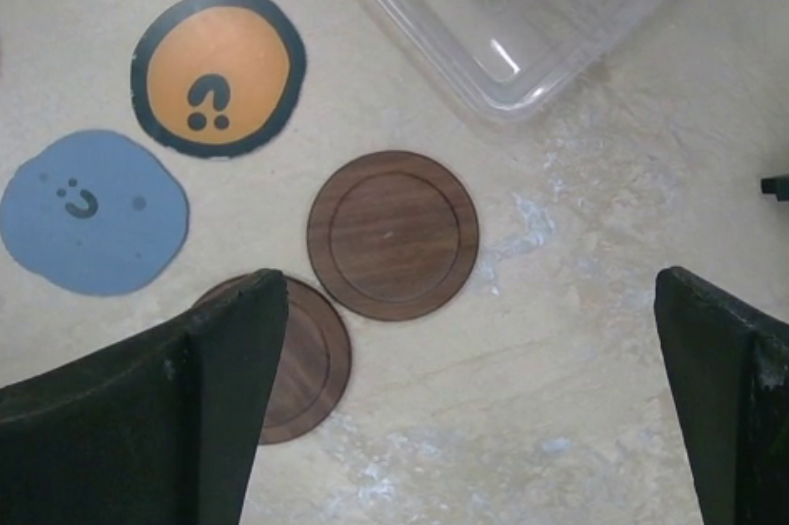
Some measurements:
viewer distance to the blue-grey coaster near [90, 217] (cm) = 33
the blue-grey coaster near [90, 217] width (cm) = 8
